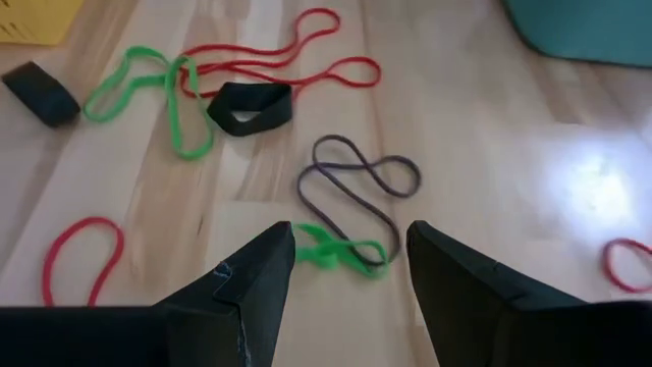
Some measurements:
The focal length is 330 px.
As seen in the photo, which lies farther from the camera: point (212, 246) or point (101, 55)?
Point (101, 55)
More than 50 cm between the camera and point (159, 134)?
No
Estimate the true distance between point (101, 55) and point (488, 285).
27.0 cm
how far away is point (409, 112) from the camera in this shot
23.7 cm
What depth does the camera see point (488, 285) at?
6.5 cm
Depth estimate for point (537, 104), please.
26.1 cm
